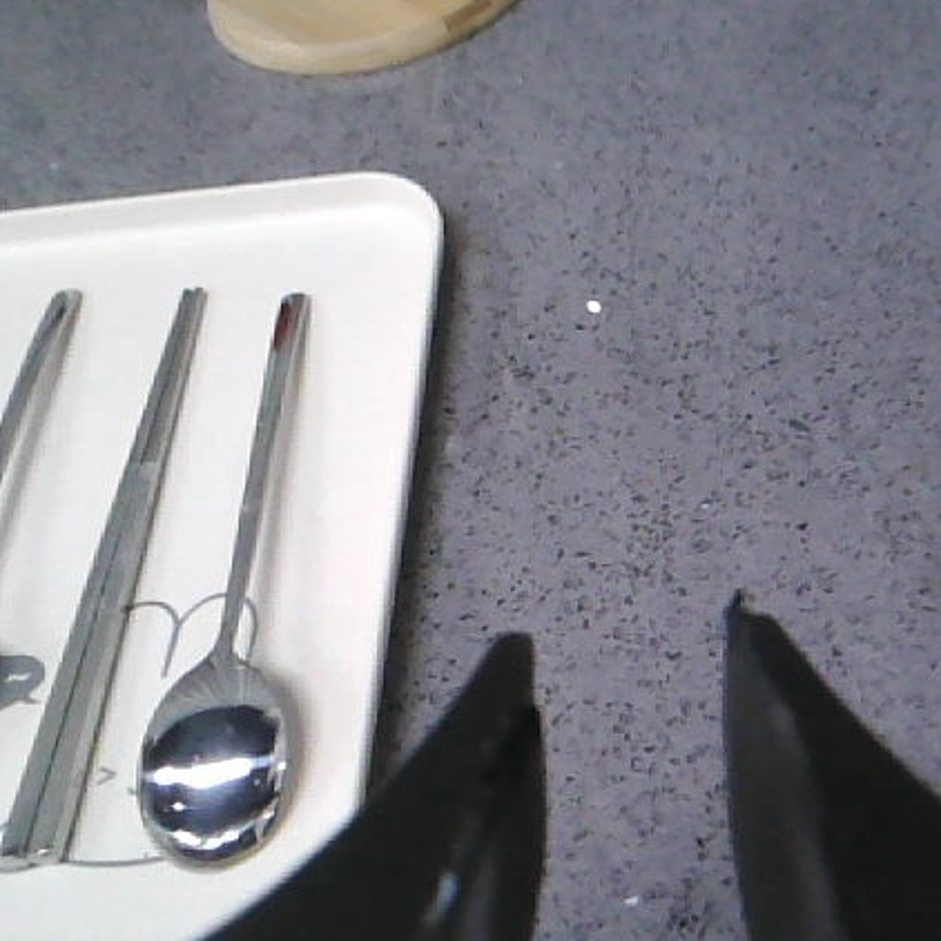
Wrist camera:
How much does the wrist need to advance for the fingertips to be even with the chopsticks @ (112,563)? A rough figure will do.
18 cm
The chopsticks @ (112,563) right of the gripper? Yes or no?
no
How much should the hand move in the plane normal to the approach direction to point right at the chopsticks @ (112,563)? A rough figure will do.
left: 14 cm and down: 8 cm
